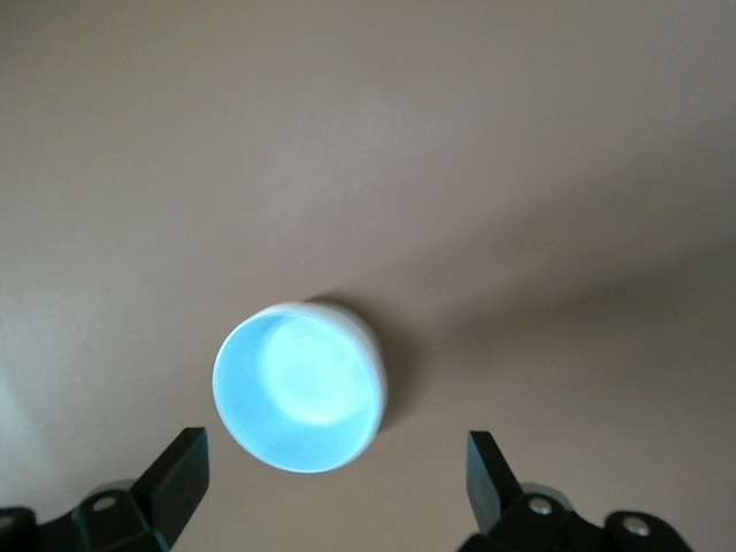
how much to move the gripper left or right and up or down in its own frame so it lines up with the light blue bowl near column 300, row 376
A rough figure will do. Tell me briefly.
It's 4cm left and 4cm down.
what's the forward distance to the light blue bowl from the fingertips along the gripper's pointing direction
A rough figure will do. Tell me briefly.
Estimated 17cm.
